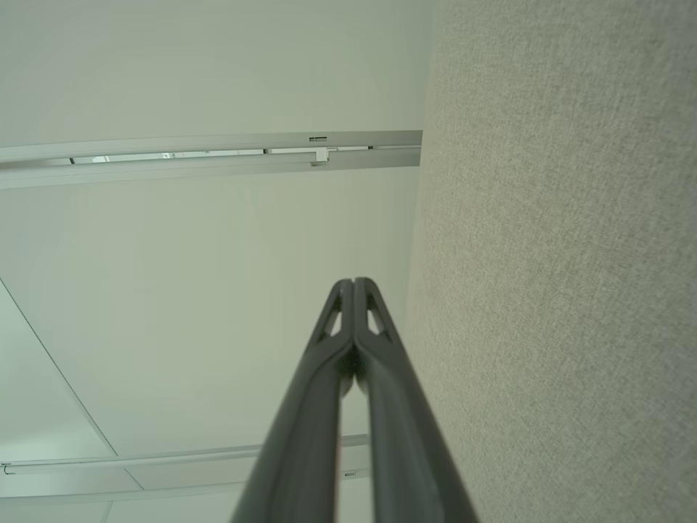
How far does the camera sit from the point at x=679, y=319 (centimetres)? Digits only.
13.2

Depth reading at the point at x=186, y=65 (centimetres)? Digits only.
55.6

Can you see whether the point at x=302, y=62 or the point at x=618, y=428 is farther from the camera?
point at x=302, y=62

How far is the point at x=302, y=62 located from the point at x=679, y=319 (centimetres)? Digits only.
59.6

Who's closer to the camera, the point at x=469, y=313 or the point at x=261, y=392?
point at x=469, y=313

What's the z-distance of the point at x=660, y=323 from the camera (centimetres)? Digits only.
14.0

